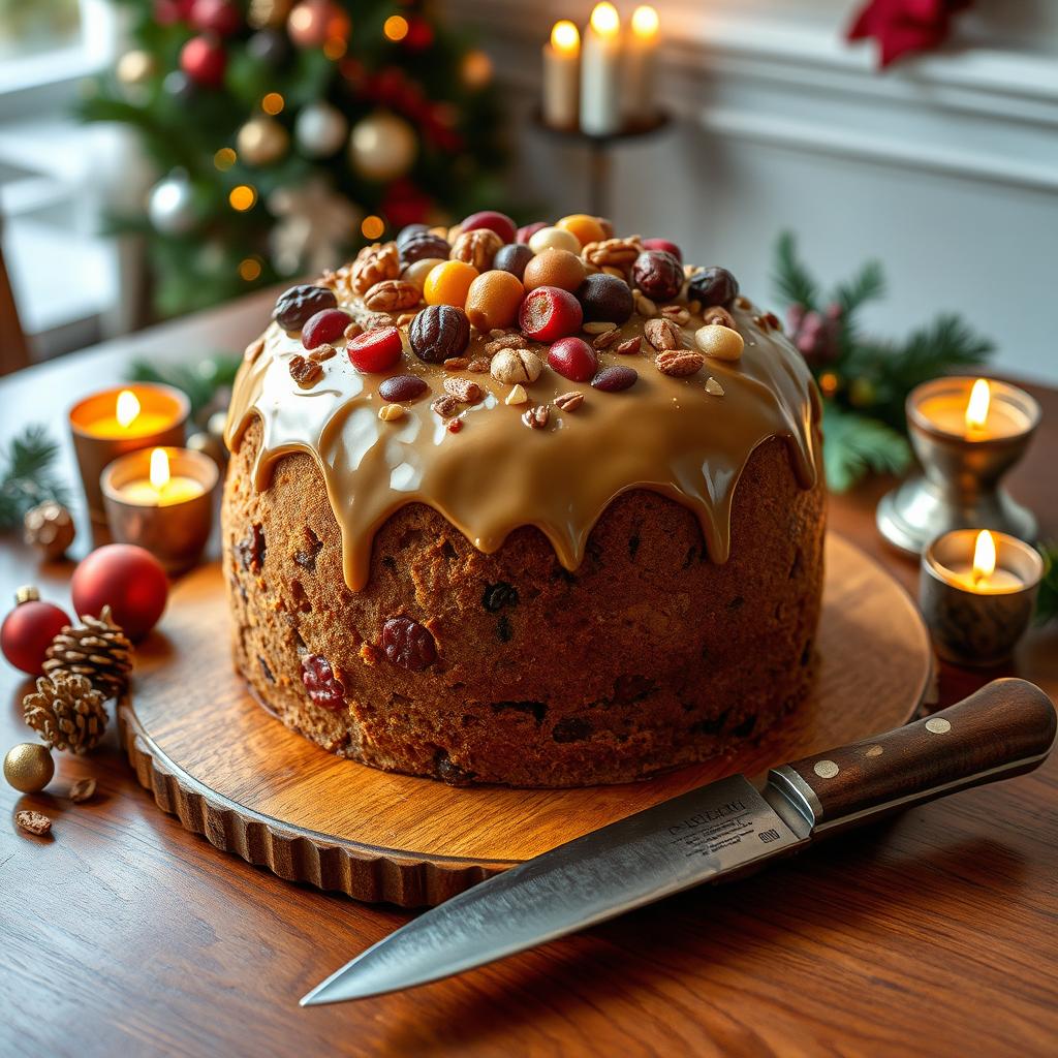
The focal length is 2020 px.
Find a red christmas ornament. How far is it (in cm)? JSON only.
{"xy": [122, 587], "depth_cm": 104.0}
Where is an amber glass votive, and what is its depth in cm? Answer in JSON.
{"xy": [123, 430], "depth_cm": 118.3}
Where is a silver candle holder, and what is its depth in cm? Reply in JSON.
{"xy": [960, 465], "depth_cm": 111.1}
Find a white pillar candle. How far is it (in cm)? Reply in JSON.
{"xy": [562, 76], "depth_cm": 174.5}
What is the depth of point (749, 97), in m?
1.838
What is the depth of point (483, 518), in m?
0.905
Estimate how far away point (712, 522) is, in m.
0.927
